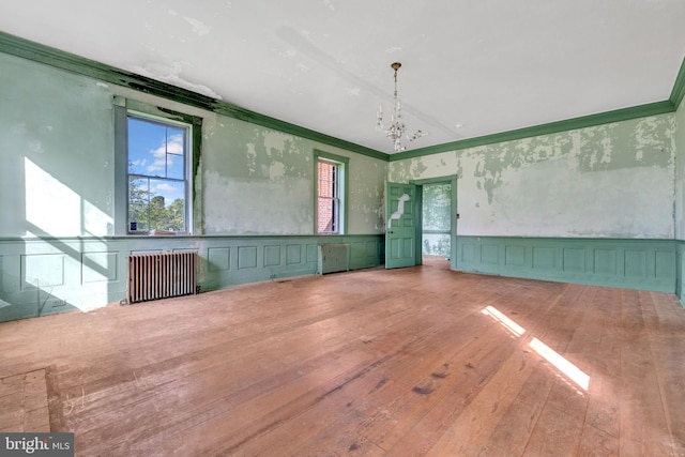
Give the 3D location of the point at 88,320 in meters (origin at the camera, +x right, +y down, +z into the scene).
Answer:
(-2.77, 1.00, 3.11)

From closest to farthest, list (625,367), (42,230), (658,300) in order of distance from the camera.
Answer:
(625,367) → (42,230) → (658,300)

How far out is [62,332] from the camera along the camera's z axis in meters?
2.77

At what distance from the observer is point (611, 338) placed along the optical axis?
2633 millimetres

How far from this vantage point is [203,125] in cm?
452

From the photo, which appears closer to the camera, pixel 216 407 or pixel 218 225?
pixel 216 407

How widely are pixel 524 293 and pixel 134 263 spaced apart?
18.4 ft

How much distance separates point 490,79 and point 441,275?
3669 millimetres

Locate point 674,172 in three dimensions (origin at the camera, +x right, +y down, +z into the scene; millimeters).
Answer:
(5176, -867, 4438)

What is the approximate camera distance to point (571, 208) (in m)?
5.26

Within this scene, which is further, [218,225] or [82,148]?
[218,225]

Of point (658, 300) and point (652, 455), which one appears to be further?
point (658, 300)

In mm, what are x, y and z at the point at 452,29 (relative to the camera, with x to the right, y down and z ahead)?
(1091, -1980, 2834)

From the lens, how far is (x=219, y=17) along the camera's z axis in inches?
108

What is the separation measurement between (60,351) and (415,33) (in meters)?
4.33

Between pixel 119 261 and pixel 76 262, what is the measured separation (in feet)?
1.36

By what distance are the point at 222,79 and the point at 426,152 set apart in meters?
4.96

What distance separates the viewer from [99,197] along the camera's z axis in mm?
3625

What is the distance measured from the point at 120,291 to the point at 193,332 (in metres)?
1.80

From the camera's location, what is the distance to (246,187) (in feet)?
16.5

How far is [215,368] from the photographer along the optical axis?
2.07m

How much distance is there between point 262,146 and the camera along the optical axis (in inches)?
206

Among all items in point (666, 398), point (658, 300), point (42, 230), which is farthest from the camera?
point (658, 300)
